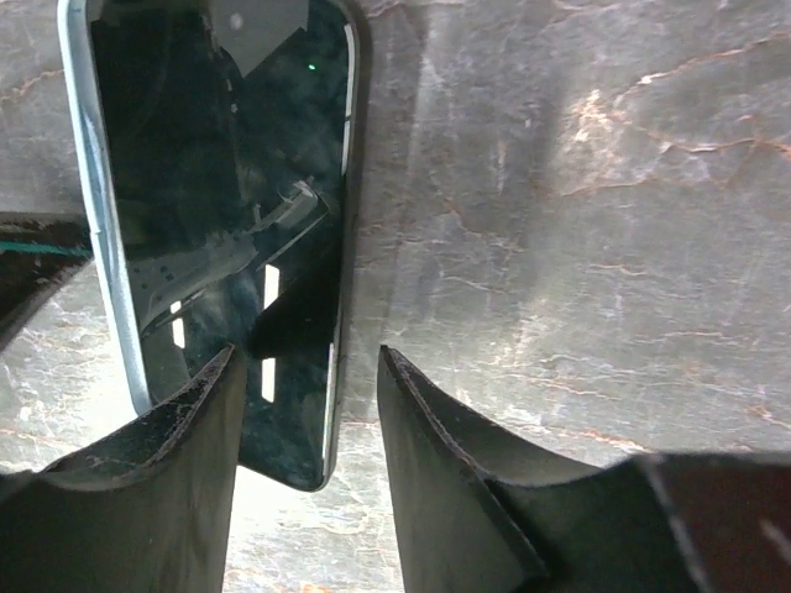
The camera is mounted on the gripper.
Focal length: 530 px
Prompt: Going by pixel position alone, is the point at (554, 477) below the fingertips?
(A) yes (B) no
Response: (A) yes

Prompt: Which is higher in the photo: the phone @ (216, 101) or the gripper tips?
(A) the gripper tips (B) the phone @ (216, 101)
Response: (B) the phone @ (216, 101)

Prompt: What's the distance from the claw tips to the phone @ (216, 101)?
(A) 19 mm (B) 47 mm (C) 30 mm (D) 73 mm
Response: (D) 73 mm

